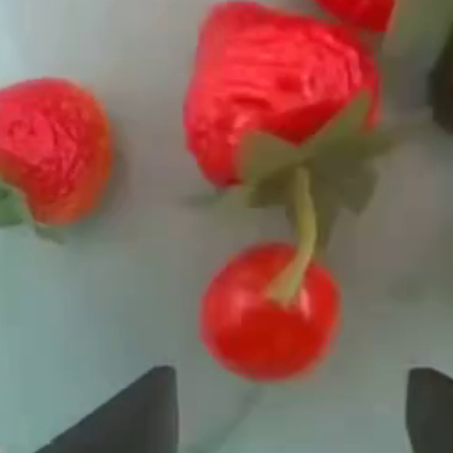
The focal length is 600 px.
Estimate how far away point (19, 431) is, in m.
0.132
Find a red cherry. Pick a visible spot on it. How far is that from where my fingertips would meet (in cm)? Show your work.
Where the fingertips would meet: at (284, 405), depth ~ 10.9 cm
Red cherry: at (269, 317), depth ~ 10.6 cm
Ahead = object depth - fingertip depth = 10.6 - 10.9 = -0.3 cm
Right of the fingertips ~ -0.3 cm
Down from the fingertips ~ -1.6 cm
Total distance = sqrt(ahead**2 + right**2 + down**2) = sqrt((-0.3)**2 + (-0.3)**2 + (-1.6)**2) = 1.7 cm
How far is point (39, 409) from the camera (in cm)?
13.1
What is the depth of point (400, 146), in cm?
12.0
